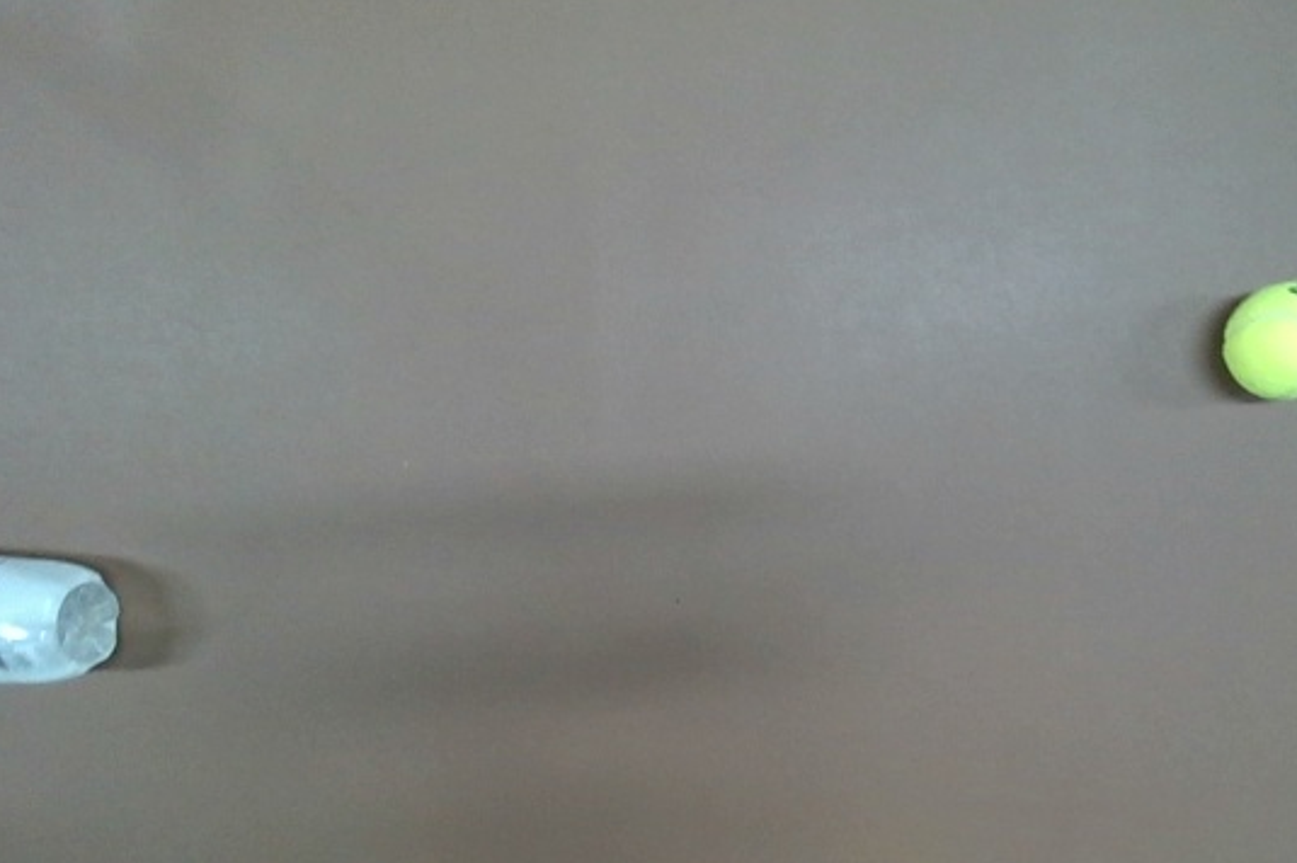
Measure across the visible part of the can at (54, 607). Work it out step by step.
Actual size ≈ 7.7 cm
Opposite edges: (54, 561), (54, 682)
Size in the image = 682 - 561 = 121 px
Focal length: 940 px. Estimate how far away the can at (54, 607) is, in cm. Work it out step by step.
Distance = focal length × actual size / size in the image = 940 × 7.7 / 121 = 59.8 cm
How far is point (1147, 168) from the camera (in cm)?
55.3
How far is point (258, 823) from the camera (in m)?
0.66
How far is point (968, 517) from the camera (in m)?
0.60
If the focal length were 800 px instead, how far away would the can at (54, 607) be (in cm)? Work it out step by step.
Distance = focal length × actual size / size in the image = 800 × 7.7 / 121 = 50.9 cm
